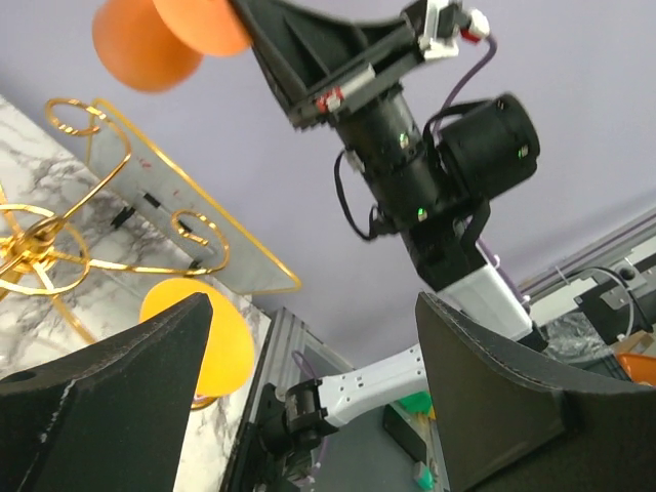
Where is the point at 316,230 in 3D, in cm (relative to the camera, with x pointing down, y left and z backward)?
(-4.1, 3.0, -79.7)

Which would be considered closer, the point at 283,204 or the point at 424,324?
the point at 424,324

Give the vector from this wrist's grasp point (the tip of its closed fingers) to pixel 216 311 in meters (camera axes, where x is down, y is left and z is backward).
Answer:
(0.019, 0.065, -0.103)

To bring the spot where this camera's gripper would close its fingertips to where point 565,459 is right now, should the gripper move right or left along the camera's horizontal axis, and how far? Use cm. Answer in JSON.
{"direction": "right", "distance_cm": 4.2}

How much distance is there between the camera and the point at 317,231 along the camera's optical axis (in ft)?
2.62

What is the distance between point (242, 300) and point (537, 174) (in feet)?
2.01

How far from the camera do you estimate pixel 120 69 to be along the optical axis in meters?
0.32

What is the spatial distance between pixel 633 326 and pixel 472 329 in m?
0.78

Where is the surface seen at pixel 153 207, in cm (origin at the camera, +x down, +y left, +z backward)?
(-6.9, 28.2, -63.2)

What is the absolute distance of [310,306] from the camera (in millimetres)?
910

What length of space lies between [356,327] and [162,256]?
0.45 meters

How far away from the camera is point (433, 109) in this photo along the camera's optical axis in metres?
0.65

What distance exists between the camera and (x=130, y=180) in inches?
23.90

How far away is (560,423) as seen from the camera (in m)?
0.06

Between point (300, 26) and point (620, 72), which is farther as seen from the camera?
point (620, 72)

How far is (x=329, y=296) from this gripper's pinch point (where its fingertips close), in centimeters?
74.5

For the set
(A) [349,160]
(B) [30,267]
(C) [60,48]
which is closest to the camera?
(B) [30,267]

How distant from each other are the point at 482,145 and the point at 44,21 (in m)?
0.72

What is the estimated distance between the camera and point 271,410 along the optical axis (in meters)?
0.70

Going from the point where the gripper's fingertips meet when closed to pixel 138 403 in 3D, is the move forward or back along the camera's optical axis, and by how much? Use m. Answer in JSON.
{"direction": "back", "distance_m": 0.056}

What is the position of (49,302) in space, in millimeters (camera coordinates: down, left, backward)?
(69, 375, -528)

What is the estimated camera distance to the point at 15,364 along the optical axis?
1.506 ft

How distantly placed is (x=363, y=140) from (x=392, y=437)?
847 millimetres

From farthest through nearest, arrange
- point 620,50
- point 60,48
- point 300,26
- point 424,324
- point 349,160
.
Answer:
point 60,48, point 620,50, point 349,160, point 300,26, point 424,324

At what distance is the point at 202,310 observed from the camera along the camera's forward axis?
0.455 feet
